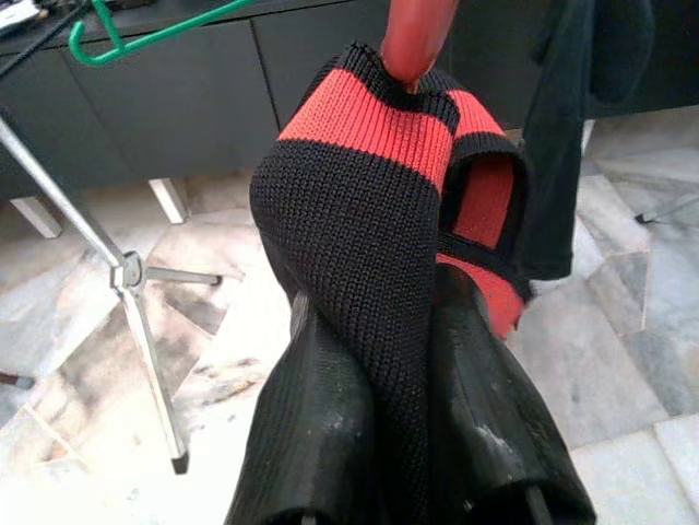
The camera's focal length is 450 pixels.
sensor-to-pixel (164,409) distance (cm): 75.0
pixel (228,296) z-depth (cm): 100.9
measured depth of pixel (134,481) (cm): 77.6
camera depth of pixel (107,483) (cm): 78.0
